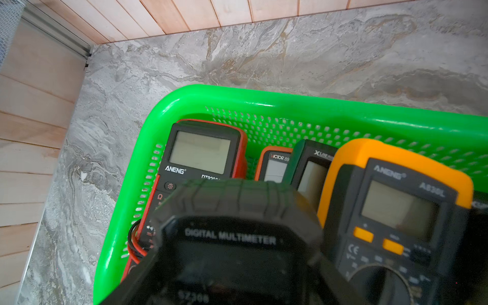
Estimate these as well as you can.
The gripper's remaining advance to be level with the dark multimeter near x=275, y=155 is 0.099 metres.
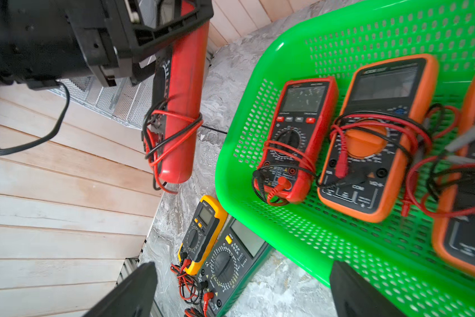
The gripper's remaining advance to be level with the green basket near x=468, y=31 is 0.147 metres.
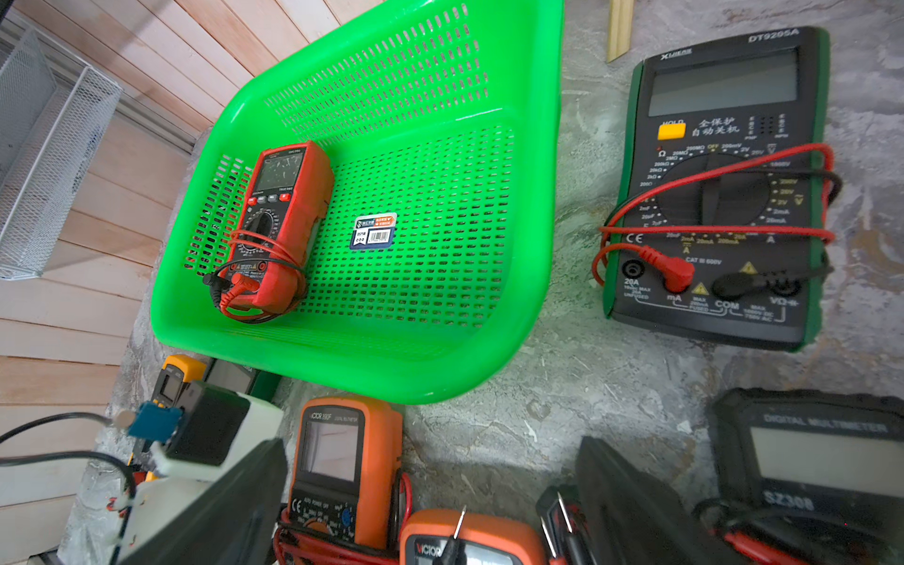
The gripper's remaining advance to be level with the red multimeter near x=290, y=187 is 0.268 metres.
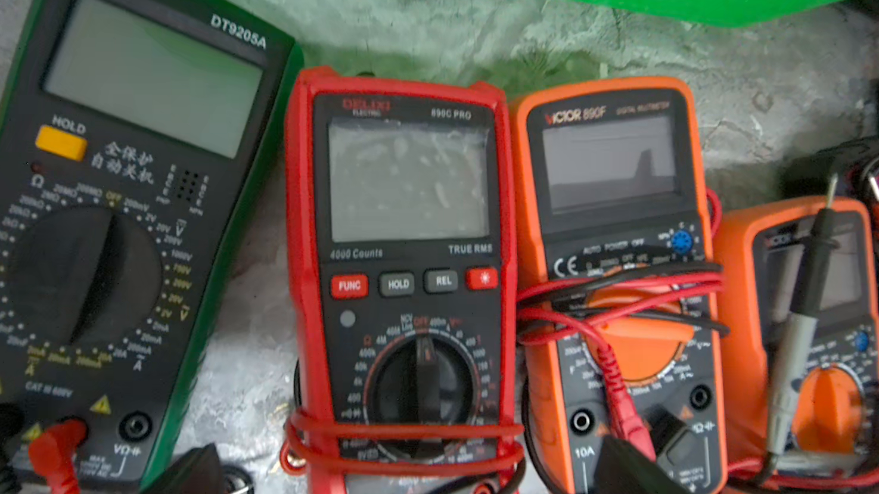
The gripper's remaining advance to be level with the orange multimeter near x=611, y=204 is 0.085 metres.
